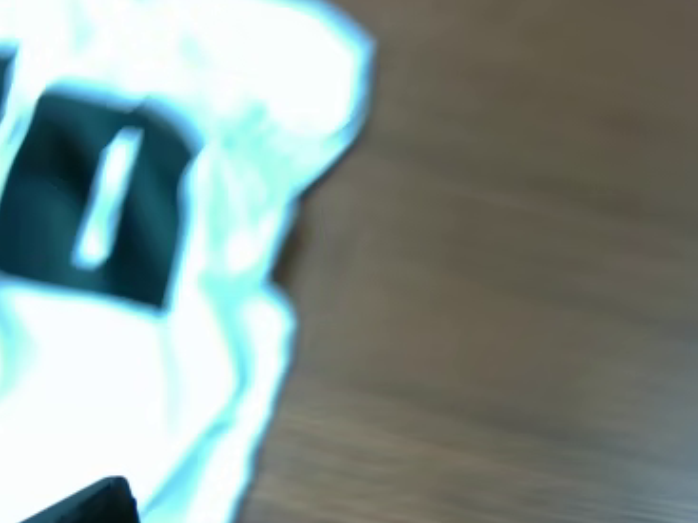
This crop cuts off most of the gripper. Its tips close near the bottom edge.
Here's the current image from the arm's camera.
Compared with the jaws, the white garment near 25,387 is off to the left.
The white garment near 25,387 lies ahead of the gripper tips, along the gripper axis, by 2.6 in.
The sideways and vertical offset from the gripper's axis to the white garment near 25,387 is 4.4 in left and 0.9 in down.
